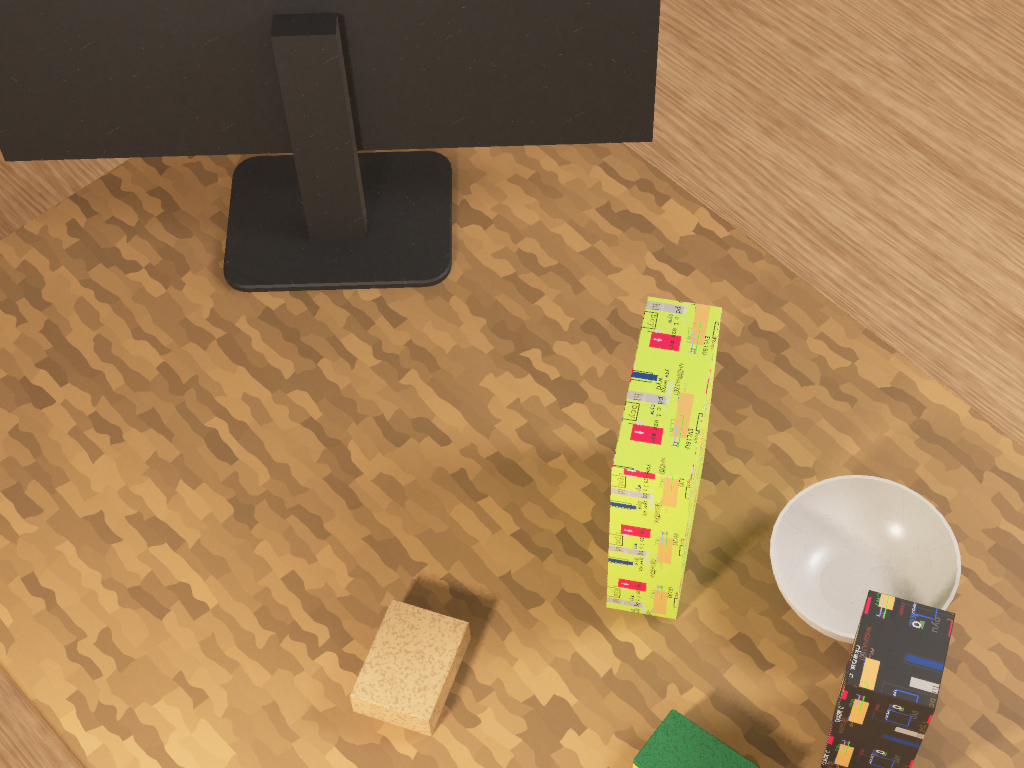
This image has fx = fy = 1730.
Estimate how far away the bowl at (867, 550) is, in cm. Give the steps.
Real size: about 15.0 cm
Edge pixels: (777, 584), (946, 522)
Apparent size = sqrt((946 - 777)^2 + (584 - 522)^2) = 180 px
Depth = focal length * real size / apparent size = 1730 * 15.0 / 180 = 144.2 cm
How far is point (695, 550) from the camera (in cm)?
148.8
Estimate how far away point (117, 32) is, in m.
1.491
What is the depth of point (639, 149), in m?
2.582
